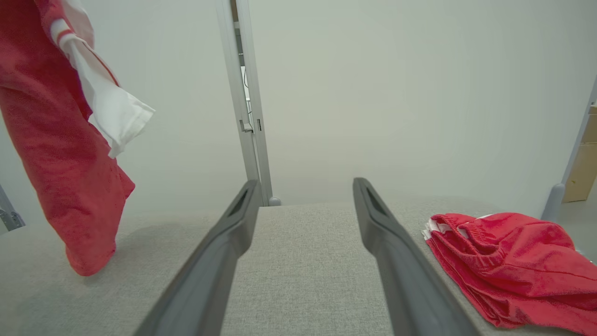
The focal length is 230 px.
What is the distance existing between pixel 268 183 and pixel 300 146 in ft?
0.542

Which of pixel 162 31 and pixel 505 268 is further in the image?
pixel 162 31

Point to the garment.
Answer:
(56, 164)

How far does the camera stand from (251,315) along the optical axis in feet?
0.786

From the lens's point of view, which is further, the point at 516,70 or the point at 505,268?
the point at 516,70

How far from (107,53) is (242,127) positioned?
433 millimetres

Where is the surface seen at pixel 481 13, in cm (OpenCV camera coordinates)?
(47.1, -39.3, 56.1)

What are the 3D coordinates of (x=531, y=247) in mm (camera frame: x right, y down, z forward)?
(263, 90, 245)

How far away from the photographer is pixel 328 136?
69.2 centimetres

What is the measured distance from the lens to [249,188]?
0.102m

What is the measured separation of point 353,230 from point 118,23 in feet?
2.619

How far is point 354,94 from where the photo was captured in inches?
25.47

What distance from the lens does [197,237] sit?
14.72 inches

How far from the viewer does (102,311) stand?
0.255m

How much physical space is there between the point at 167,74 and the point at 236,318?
0.664m

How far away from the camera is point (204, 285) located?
0.062 metres

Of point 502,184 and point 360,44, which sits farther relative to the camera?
point 502,184

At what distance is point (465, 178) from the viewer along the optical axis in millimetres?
721
